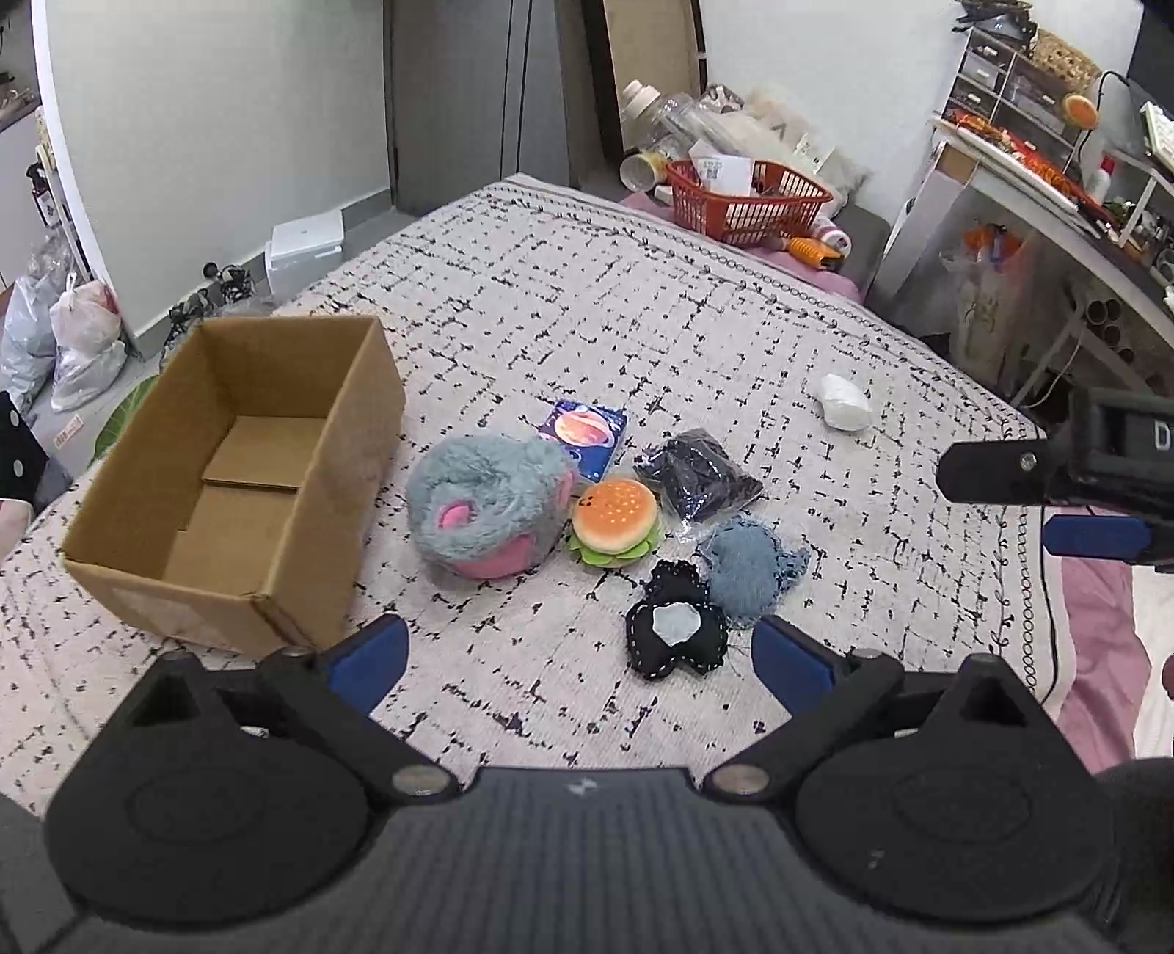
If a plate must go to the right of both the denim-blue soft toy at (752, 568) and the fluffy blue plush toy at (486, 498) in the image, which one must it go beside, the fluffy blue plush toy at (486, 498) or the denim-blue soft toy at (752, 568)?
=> the denim-blue soft toy
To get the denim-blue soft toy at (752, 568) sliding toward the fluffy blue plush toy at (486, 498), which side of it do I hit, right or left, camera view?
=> right
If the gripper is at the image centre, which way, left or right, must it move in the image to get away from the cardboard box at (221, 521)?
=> right
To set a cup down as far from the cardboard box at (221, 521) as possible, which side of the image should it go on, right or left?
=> right
